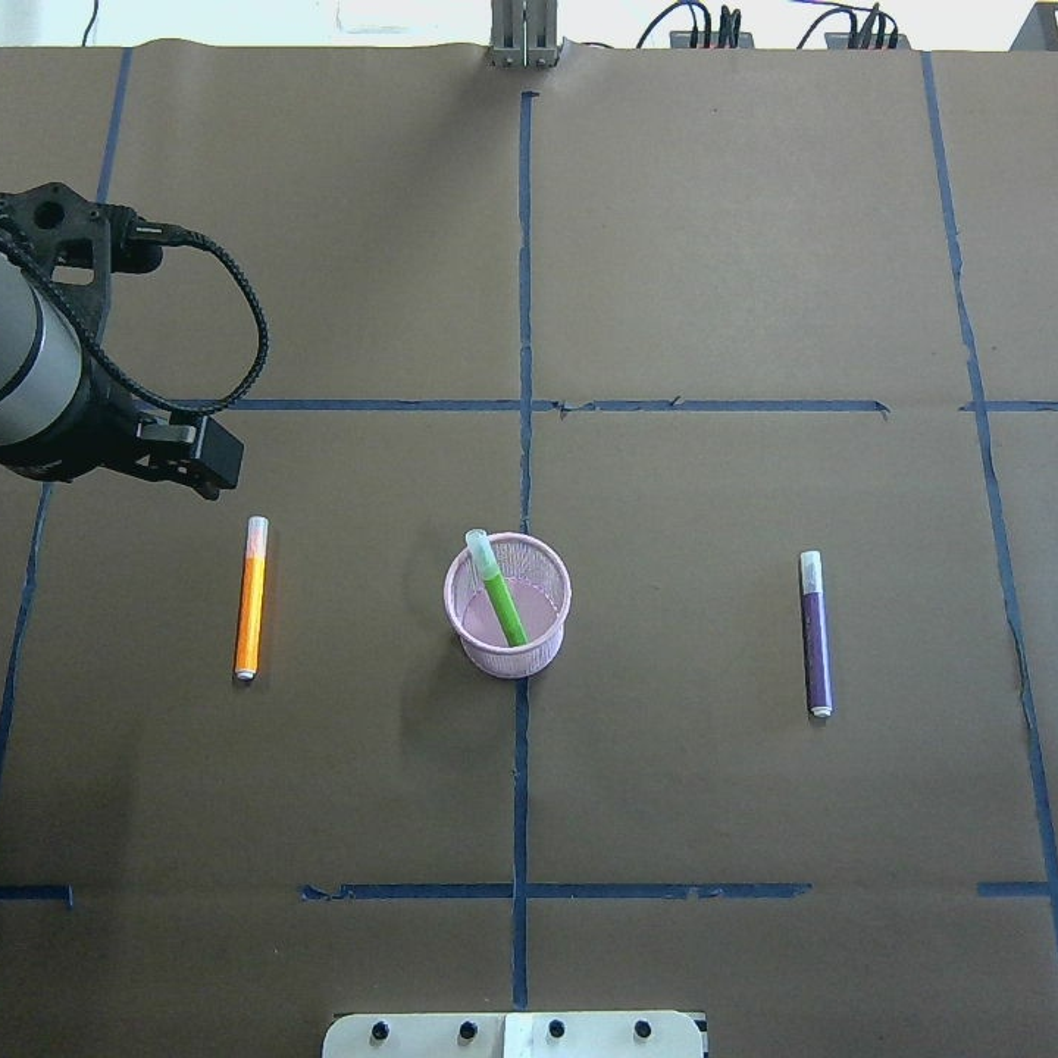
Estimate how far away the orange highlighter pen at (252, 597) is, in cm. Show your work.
Actual size ≈ 13.7 cm
Edge pixels: (244, 680), (261, 514)
Size in pixels = sqrt((261 - 244)^2 + (680 - 514)^2) = 167 px
Focal length ≈ 1030 px
Depth = focal length * actual size / size in pixels = 1030 * 13.7 / 167 = 84.5 cm
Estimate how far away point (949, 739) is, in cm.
79.7
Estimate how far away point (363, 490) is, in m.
0.868
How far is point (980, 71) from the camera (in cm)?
103.2
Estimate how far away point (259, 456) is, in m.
0.879
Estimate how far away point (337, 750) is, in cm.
79.2
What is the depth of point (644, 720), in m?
0.800
